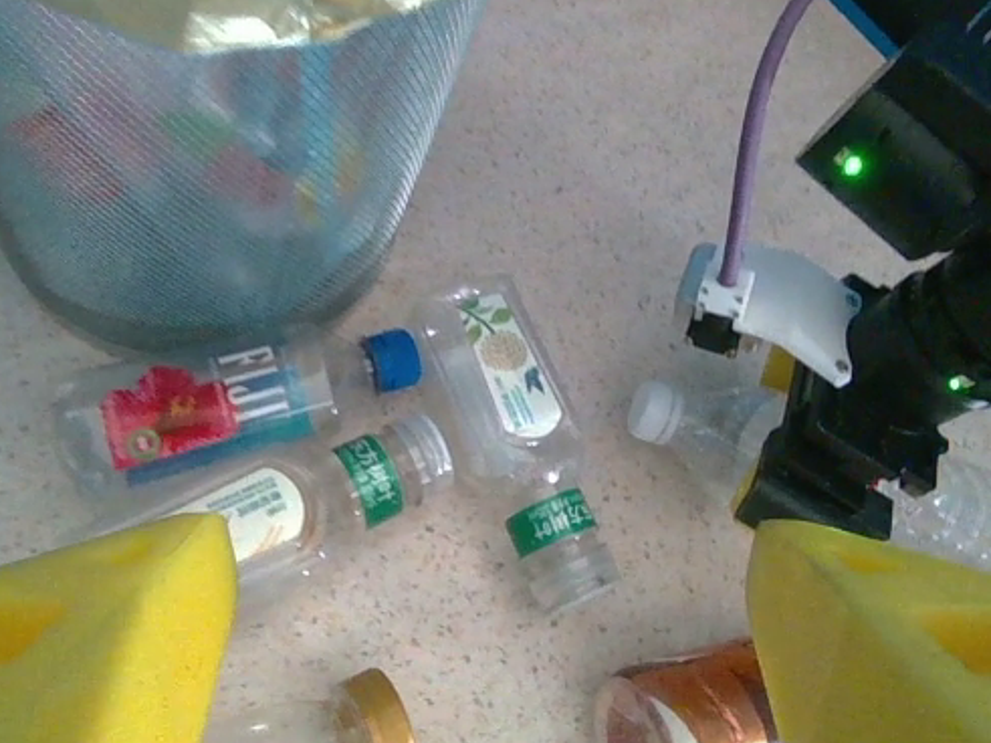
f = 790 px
<question>Would moving the gripper right in the camera's view bring it closer to the Fiji bottle at [206, 412]?</question>
<answer>no</answer>
<question>Suppose the picture is rotated 180 degrees. Which side of the gripper would the Fiji bottle at [206, 412] then be on, left or right?</question>
<answer>right</answer>
